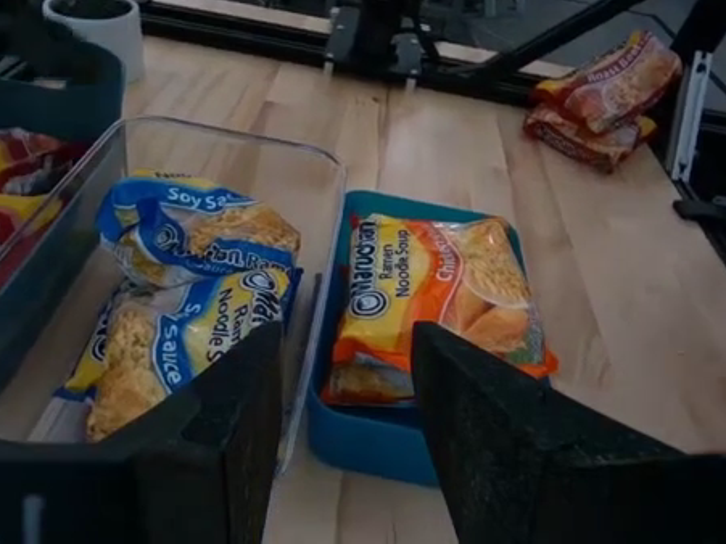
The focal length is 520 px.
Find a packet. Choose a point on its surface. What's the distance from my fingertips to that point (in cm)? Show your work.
Where the fingertips would meet: at (356, 350), depth ~ 11.0 cm
Packet: at (187, 232), depth ~ 29.8 cm
Ahead = object depth - fingertip depth = 29.8 - 11.0 = 18.8 cm
Right of the fingertips ~ -7.9 cm
Down from the fingertips ~ -3.5 cm
Straight-line distance = sqrt(ahead**2 + right**2 + down**2) = sqrt(18.8**2 + (-7.9)**2 + (-3.5)**2) = 20.7 cm
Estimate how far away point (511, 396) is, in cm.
7.2
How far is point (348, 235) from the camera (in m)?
0.370
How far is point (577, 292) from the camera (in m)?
0.438
